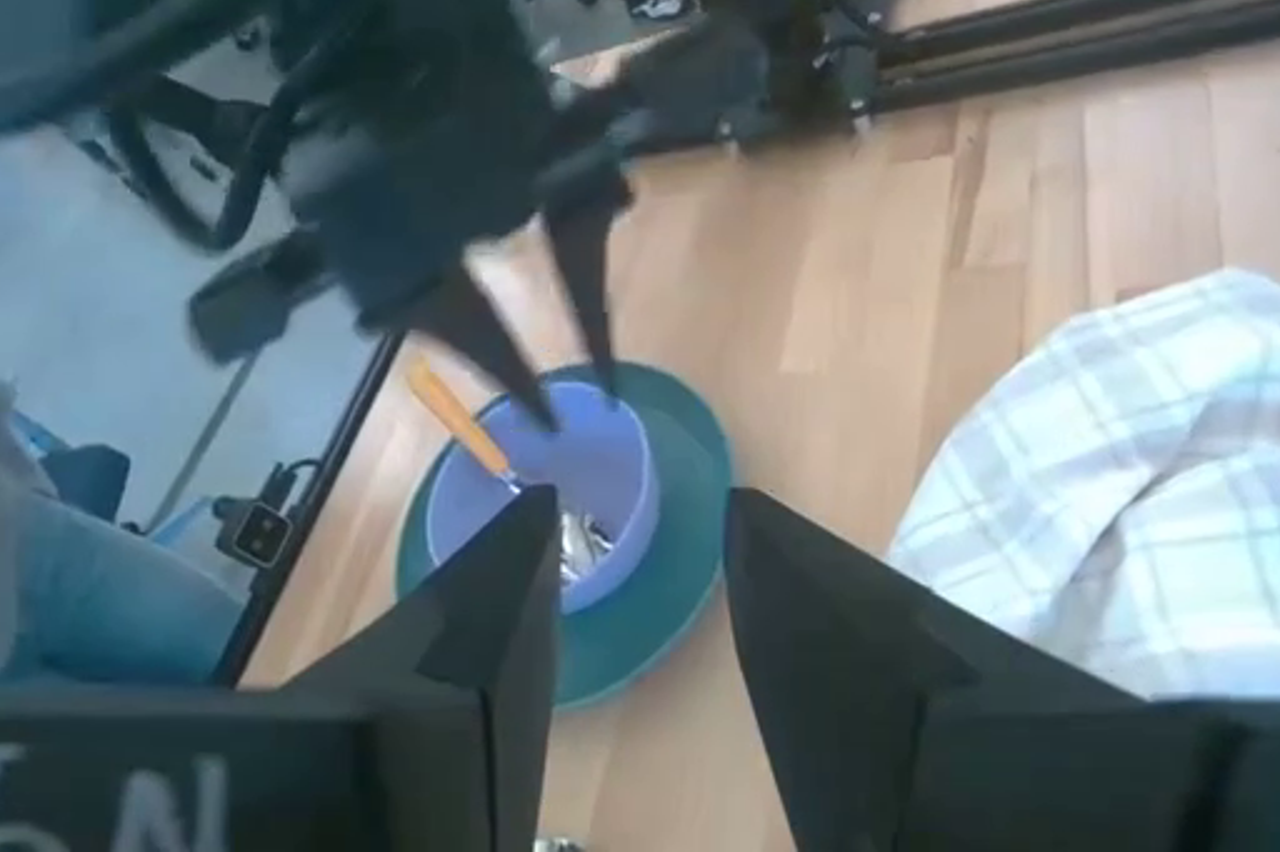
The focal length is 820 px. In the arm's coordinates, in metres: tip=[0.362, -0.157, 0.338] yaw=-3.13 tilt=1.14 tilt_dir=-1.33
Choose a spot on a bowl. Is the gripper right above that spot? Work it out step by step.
Bowl: pixel (591, 460)
Where the gripper would land: below the picture
Gap right in the picture ~ -0.129 m
Gap up in the picture ~ 0.263 m
Picture right, in the arm's axes = (cos(yaw), sin(yaw)) = (cos(-3.13), sin(-3.13)) = (-1.000, -0.012)
Picture up, in the arm's axes = (-sin(yaw), cos(yaw)) = (0.012, -1.000)
Move = gap right * picture right + gap up * picture up = -0.129 * (-1.000, -0.012) + 0.263 * (0.012, -1.000) = (0.132, -0.261) m
New position = tip + move = (0.362, -0.157) + (0.132, -0.261) = (0.494, -0.418) m
Length of the move = sqrt(0.132**2 + (-0.261)**2) = 0.292 m
Lined up (within 0.02 m)? 0.292 >= 0.02, so no
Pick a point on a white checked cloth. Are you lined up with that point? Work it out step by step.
White checked cloth: pixel (1126, 523)
Where the gripper would land: below the picture
Gap right in the picture ~ 0.129 m
Gap up in the picture ~ 0.138 m
Picture right, in the arm's axes = (cos(yaw), sin(yaw)) = (cos(-3.13), sin(-3.13)) = (-1.000, -0.012)
Picture up, in the arm's axes = (-sin(yaw), cos(yaw)) = (0.012, -1.000)
Move = gap right * picture right + gap up * picture up = 0.129 * (-1.000, -0.012) + 0.138 * (0.012, -1.000) = (-0.127, -0.140) m
New position = tip + move = (0.362, -0.157) + (-0.127, -0.140) = (0.235, -0.297) m
Length of the move = sqrt((-0.127)**2 + (-0.140)**2) = 0.189 m
Lined up (within 0.02 m)? 0.189 >= 0.02, so no
